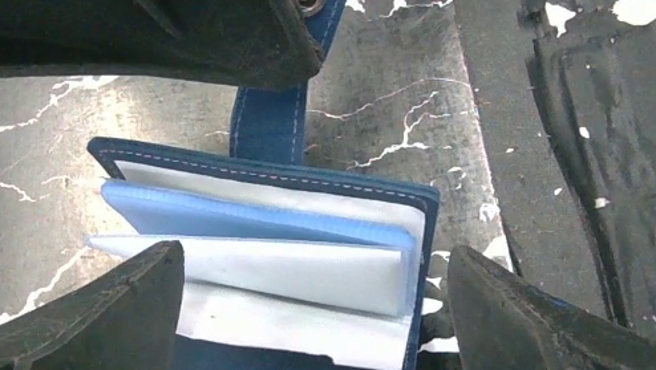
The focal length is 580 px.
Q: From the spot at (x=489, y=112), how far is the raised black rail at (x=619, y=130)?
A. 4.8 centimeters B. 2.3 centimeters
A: A. 4.8 centimeters
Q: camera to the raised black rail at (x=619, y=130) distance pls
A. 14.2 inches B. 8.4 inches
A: B. 8.4 inches
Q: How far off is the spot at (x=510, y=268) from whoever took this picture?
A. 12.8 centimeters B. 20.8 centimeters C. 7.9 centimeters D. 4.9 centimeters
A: B. 20.8 centimeters
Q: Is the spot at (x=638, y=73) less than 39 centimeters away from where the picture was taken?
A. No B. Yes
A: B. Yes
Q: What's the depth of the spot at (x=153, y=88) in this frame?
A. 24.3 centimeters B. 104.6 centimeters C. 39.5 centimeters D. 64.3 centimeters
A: A. 24.3 centimeters
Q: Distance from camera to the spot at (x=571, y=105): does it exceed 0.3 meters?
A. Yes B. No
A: B. No
